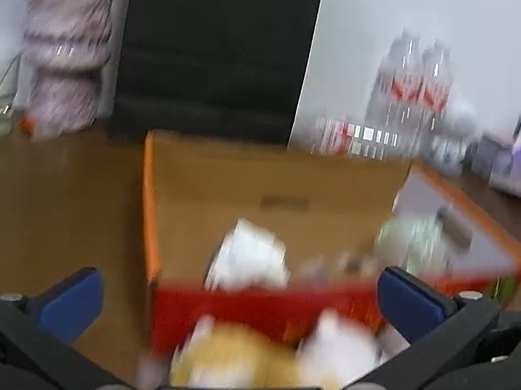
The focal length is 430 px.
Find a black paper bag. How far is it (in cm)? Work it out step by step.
Location: (223, 28)
Endpoints: (126, 18), (309, 53)
Span in the image = √((309 − 126)² + (53 − 18)²) = 186 px
True span ≈ 25.6 cm
Depth = focal length × true span ÷ span in the image = 430 × 25.6 ÷ 186 = 59.2 cm
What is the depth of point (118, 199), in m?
0.456
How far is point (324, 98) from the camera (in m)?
0.751
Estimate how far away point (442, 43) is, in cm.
70.1
